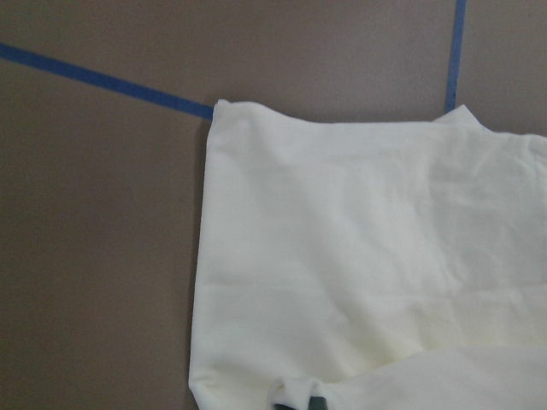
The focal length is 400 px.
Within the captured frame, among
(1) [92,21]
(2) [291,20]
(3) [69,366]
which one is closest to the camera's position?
(3) [69,366]

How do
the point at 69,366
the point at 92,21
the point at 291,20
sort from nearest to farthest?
the point at 69,366 → the point at 92,21 → the point at 291,20

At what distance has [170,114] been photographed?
28.7 cm

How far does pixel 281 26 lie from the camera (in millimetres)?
319

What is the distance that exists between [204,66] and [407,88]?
6.62 inches

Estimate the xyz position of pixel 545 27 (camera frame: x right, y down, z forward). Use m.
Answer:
(0.260, -0.172, 0.377)

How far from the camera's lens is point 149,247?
270 millimetres

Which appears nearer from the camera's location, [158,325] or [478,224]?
[158,325]

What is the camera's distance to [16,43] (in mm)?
270

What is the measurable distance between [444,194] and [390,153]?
56mm

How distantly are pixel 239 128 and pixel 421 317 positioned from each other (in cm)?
19.9

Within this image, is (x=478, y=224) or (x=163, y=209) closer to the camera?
(x=163, y=209)

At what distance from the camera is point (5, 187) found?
258 mm

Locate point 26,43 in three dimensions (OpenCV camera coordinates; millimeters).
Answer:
(-171, -113, 272)

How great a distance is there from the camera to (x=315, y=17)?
1.071 feet

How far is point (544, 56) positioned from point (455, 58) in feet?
0.316

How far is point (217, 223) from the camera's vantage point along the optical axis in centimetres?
27.6

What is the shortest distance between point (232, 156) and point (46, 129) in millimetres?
126

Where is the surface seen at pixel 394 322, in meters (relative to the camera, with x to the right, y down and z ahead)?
(0.090, 0.087, 0.299)

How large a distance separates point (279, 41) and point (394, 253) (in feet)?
0.620

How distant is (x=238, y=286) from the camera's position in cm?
27.1

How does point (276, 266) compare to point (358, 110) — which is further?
point (358, 110)

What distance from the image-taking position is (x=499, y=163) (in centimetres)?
32.0
